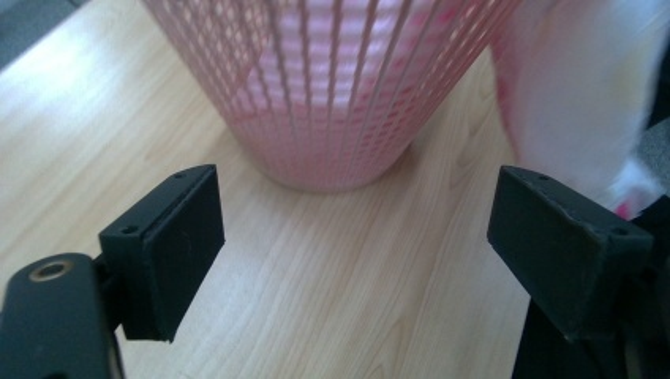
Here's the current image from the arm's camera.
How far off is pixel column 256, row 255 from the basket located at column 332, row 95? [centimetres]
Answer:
18.0 cm
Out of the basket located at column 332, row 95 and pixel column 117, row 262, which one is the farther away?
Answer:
the basket located at column 332, row 95
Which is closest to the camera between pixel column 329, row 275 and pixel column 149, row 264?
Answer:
pixel column 149, row 264
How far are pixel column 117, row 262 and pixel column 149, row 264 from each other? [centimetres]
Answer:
0.6 cm
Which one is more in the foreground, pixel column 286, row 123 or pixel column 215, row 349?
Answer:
pixel column 286, row 123
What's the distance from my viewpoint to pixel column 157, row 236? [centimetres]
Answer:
7.0 cm
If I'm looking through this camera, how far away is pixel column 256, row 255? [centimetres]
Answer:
31.4 cm
